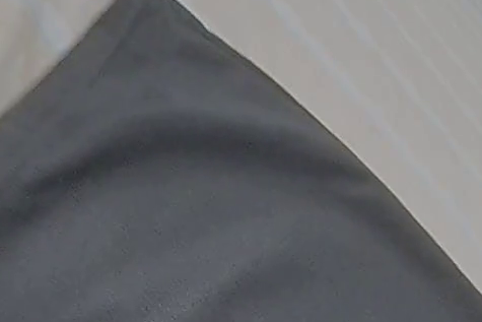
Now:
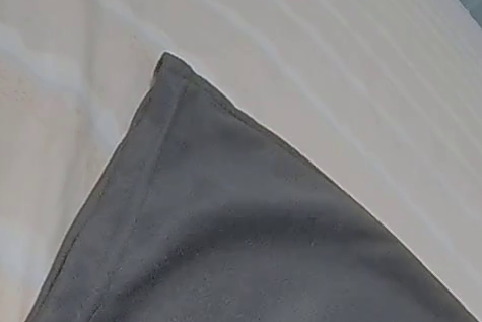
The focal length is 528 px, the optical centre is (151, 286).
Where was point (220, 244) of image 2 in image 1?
[165, 155]
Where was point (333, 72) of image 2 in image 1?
[334, 17]
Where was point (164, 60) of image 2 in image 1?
out of view
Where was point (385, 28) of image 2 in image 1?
out of view
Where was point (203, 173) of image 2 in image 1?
[155, 84]
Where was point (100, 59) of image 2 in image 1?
out of view
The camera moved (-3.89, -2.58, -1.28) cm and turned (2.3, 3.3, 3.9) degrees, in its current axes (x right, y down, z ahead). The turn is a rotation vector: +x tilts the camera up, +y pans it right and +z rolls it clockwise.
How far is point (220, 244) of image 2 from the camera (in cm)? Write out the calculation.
Match in image 1: (165, 155)
Lens distortion: small
Corrected for the turn = (165, 155) rotated by (-2.3, -3.3, -3.9) degrees = (126, 178)
Disparity in x = 126 − 220 = -94 px
Pixels from centre = 126 − 151 = -25 px
Depth = (focal length × move right − pixels from centre × move ahead) ÷ disparity = (528 × (-3.89) − (-25) × (-1.28)) ÷ (-94) = (-2053.92 − 32) ÷ (-94) = -2085.92 ÷ (-94) = 22.2 cm
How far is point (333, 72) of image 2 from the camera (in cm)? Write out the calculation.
Match in image 1: (334, 17)
Lens distortion: too large to triangulate
Depth by eye ≈ 37.1 cm
